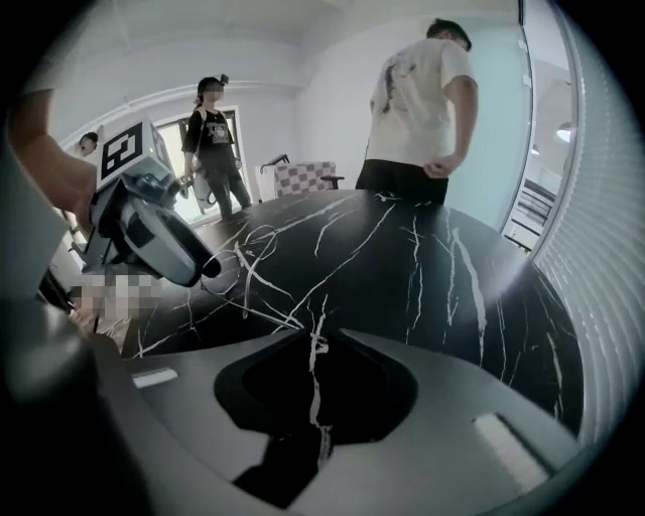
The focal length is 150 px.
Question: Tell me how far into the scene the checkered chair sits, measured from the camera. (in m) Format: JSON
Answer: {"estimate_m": 1.33}

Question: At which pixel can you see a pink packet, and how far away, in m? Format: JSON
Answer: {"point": null, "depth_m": null}

